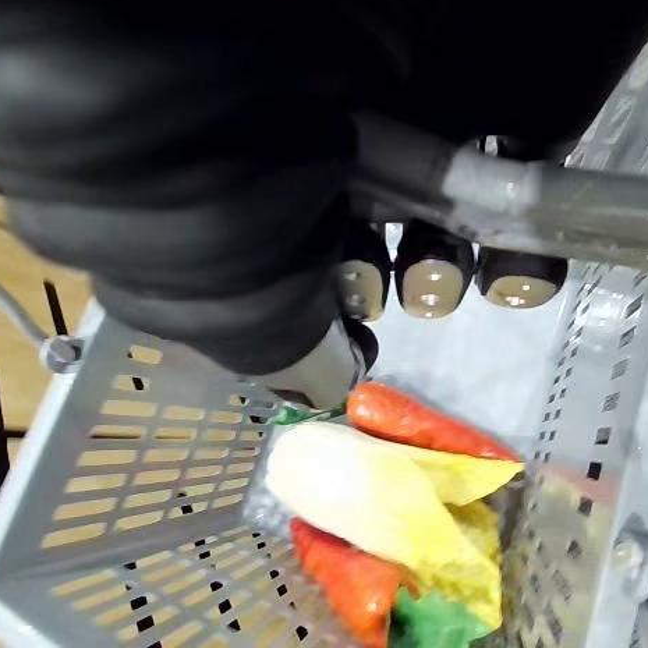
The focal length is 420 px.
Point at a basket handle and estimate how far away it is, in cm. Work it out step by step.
Pixel: (615, 219)
Opposite edges: (575, 258), (590, 170)
Size in the image = √((590 − 575)² + (258 − 170)²) = 89 px
Actual size ≈ 1.3 cm
Distance from the camera = focal length × actual size ÷ size in the image = 420 × 1.3 ÷ 89 = 6.1 cm
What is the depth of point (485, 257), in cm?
9.3
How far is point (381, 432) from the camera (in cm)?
31.0
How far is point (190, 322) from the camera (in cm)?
6.7
